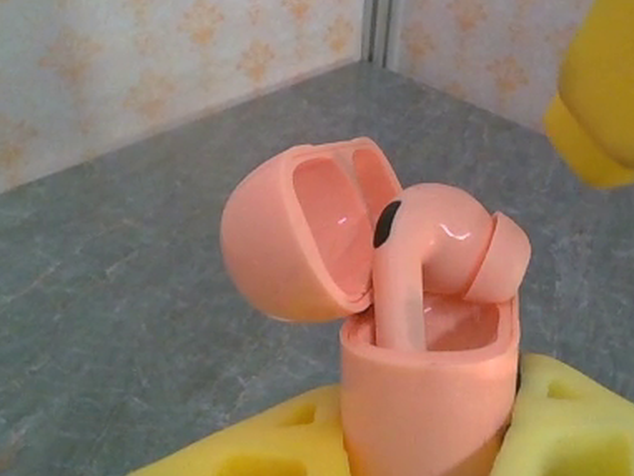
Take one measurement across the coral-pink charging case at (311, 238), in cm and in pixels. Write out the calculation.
Physical size ≈ 2.2 cm
Edges: (311, 145), (311, 320)
Apparent size = 320 − 145 = 175 px
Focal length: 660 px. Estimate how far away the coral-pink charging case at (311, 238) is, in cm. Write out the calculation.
Distance = focal length × physical size / apparent size = 660 × 2.2 / 175 = 8.3 cm
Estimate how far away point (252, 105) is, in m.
0.749
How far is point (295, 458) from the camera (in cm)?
7.2
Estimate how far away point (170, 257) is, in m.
0.515
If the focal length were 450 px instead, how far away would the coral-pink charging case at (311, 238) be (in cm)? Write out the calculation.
Distance = focal length × physical size / apparent size = 450 × 2.2 / 175 = 5.7 cm
